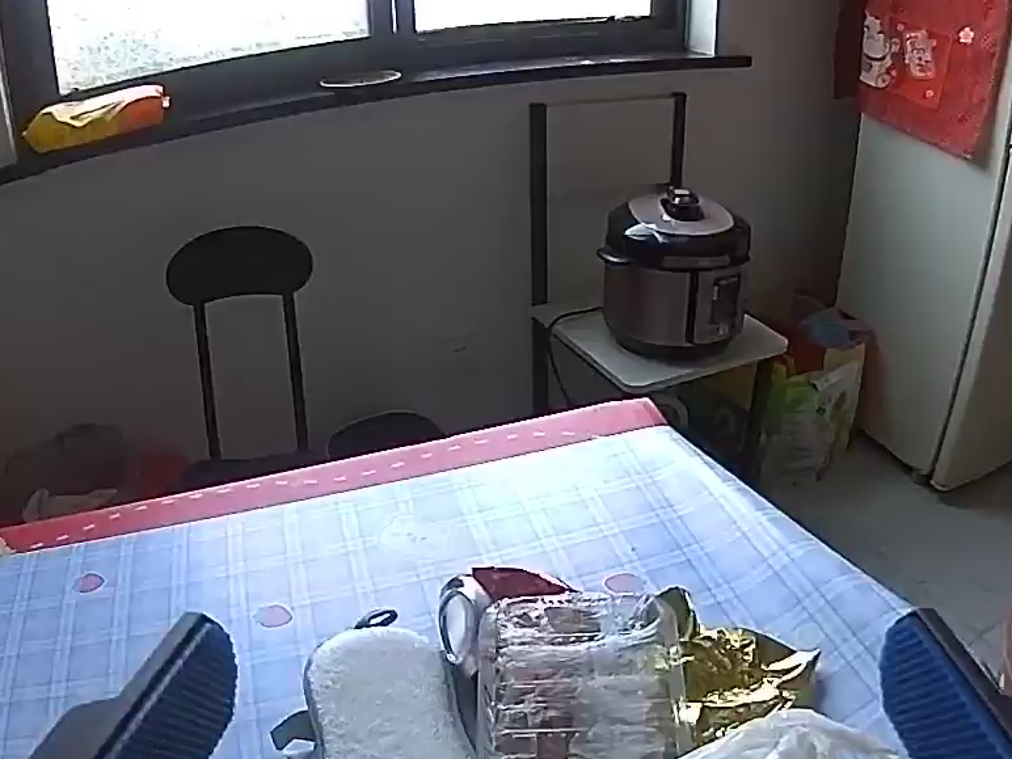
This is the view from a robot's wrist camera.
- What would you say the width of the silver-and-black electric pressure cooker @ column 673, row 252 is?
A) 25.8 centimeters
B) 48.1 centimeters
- A
